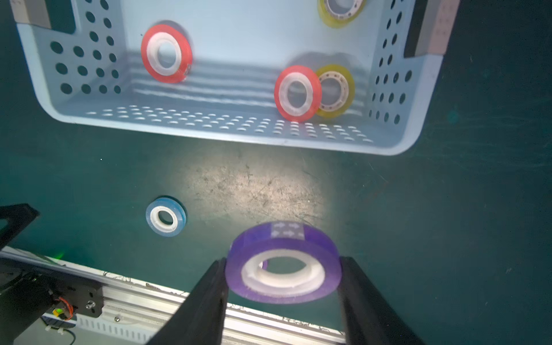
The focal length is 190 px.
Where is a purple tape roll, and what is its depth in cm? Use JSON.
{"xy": [277, 239], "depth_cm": 7.4}
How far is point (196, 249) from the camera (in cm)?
28.6
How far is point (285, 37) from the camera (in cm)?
19.9
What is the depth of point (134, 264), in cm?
30.4
